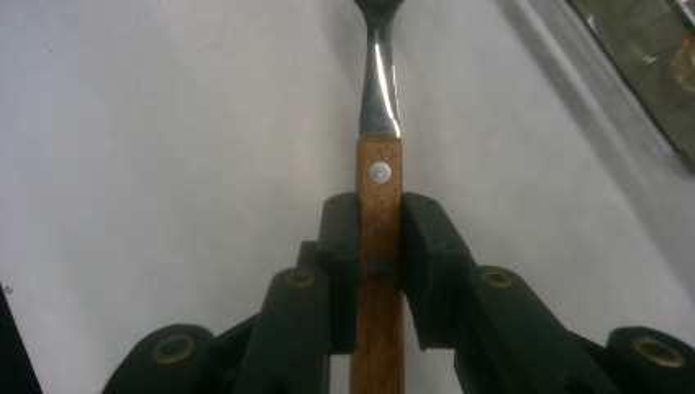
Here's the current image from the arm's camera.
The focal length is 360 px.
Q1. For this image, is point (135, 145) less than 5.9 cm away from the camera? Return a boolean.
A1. false

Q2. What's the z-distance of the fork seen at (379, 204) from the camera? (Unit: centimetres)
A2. about 8.6 cm

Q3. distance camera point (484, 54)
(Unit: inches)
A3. about 5.5 in

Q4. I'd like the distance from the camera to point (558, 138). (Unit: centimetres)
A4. about 13.5 cm

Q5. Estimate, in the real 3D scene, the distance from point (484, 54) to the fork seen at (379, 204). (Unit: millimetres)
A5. about 91 mm

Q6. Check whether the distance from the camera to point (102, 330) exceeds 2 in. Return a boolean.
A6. true

